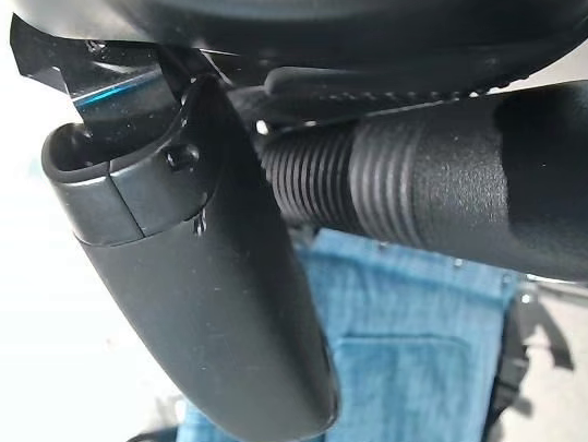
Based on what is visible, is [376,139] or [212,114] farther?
[376,139]

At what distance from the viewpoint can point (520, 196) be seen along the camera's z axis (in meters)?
0.066

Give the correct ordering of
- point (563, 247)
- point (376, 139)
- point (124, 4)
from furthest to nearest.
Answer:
1. point (376, 139)
2. point (563, 247)
3. point (124, 4)

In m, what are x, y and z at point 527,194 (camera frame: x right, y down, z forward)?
(0.046, -0.005, 0.065)

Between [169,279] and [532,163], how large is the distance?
76 millimetres

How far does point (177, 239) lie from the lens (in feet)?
0.207

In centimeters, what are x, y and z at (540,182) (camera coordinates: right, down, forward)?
(4.8, -0.7, 6.4)

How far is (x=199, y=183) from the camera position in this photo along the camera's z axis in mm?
62

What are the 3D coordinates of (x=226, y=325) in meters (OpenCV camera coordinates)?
(-0.016, 0.024, 0.075)

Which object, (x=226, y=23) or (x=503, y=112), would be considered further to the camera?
(x=503, y=112)

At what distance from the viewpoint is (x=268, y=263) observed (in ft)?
0.246

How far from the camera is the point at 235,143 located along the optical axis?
2.68 inches

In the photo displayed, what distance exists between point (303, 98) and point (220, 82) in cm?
1.8

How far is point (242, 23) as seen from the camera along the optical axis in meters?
0.047

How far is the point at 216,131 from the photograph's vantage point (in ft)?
0.211

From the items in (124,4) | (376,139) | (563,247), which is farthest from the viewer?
(376,139)

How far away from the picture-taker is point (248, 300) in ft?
0.241

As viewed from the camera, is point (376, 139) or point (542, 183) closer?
point (542, 183)

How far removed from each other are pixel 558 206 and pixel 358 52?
4.8cm

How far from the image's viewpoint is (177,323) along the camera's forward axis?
7.2 cm

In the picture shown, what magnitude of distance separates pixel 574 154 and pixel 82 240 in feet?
0.284

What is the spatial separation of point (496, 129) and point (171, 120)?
0.067 metres
